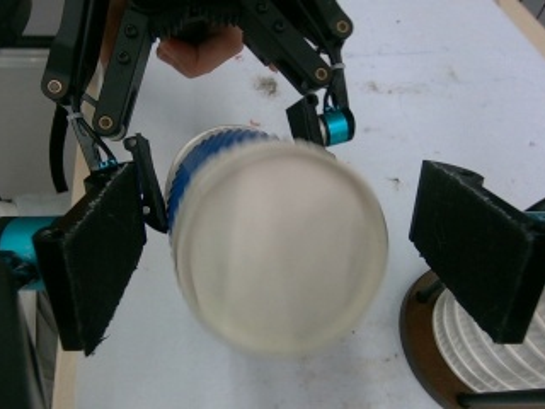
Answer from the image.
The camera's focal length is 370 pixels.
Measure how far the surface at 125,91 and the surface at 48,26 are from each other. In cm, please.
Approx. 159.4 cm.
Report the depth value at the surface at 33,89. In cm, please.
Approx. 117.9 cm.
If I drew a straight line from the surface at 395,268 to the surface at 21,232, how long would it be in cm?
Approx. 25.6 cm.
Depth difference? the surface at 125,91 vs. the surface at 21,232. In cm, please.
Approx. 6.2 cm.
